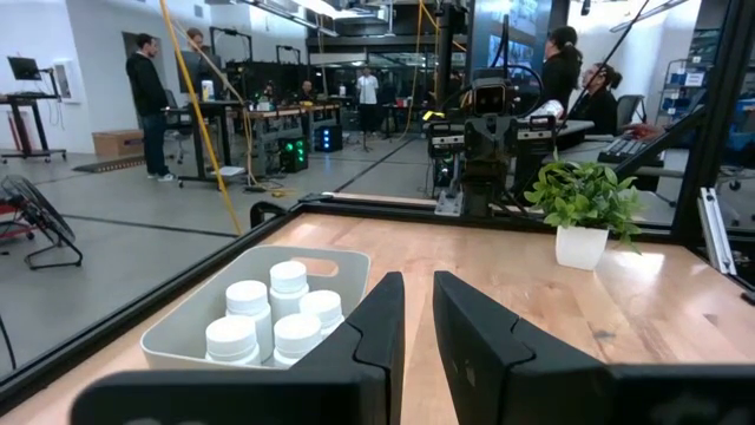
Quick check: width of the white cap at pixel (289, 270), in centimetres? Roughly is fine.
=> around 4 cm
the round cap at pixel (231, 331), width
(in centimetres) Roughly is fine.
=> around 3 cm
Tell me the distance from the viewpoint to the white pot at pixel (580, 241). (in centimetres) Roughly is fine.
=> around 55 cm
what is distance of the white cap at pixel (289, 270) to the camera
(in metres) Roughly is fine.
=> around 0.39 m
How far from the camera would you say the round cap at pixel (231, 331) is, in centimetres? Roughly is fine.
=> around 29 cm
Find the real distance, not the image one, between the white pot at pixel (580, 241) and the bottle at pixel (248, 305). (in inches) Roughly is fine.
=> around 18 in
